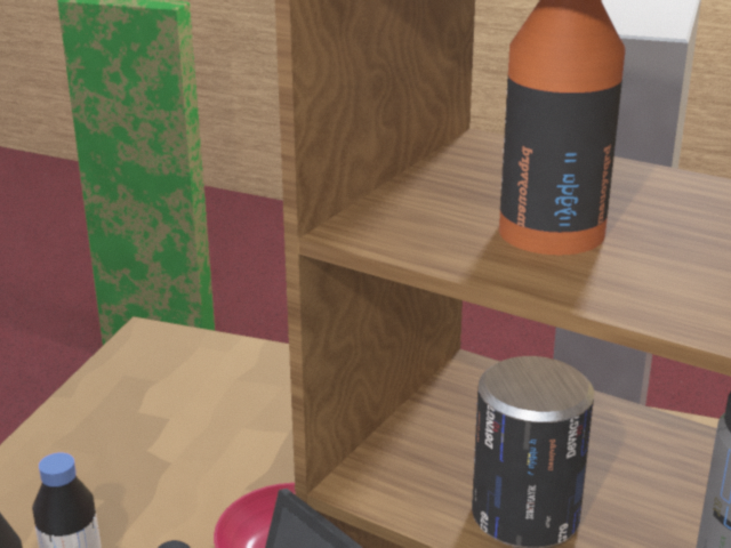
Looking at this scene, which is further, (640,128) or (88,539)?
(640,128)

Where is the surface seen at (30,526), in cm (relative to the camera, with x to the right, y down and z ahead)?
(-33.1, 25.0, 107.4)

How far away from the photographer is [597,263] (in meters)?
0.661

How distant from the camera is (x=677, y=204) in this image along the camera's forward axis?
73.6 cm

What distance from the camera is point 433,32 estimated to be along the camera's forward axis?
779 millimetres

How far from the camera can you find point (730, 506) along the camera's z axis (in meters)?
0.625

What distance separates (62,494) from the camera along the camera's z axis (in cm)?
92.9

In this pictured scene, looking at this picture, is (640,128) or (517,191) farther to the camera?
(640,128)

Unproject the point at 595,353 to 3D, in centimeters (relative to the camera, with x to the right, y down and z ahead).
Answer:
(37.9, 13.1, 182.7)

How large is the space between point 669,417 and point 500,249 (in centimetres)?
28.0

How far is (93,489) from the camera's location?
112.6 centimetres

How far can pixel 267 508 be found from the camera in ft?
3.529

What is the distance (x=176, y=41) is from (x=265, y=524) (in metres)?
1.782

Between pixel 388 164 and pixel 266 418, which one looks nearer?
pixel 388 164

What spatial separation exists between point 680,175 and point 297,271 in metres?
0.284

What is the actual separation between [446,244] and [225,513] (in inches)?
18.72

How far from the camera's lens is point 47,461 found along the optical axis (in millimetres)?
934
